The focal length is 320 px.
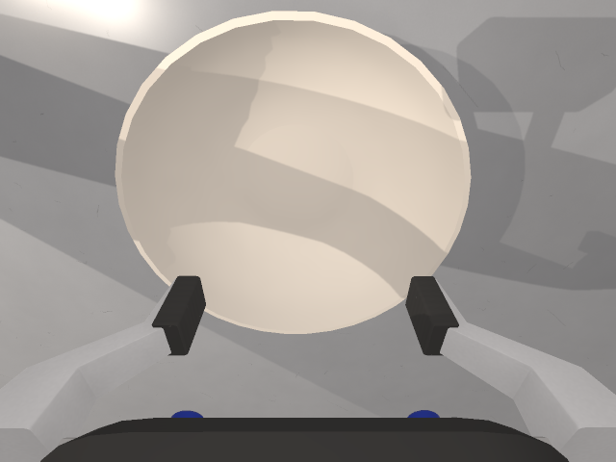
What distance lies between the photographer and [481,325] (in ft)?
0.97

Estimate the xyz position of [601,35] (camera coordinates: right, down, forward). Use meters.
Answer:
(0.162, -0.108, 0.174)

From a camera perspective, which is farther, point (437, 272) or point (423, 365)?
point (423, 365)

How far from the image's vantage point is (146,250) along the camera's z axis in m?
0.18

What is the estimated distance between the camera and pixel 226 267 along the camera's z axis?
0.731ft

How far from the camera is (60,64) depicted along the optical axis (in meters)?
0.18

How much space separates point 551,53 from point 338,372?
30.8cm

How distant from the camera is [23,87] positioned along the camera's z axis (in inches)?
7.20

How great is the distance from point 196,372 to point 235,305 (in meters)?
0.16

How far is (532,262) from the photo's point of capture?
257 mm

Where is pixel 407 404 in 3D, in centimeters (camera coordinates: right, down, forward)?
(11.4, 19.9, 36.3)

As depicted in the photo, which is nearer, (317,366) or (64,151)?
(64,151)

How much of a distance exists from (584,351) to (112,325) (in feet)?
1.50

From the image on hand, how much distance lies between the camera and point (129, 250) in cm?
24.4

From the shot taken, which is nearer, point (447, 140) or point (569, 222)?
point (447, 140)

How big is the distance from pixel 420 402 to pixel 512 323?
142 millimetres

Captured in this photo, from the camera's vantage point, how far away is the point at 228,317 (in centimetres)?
21.1
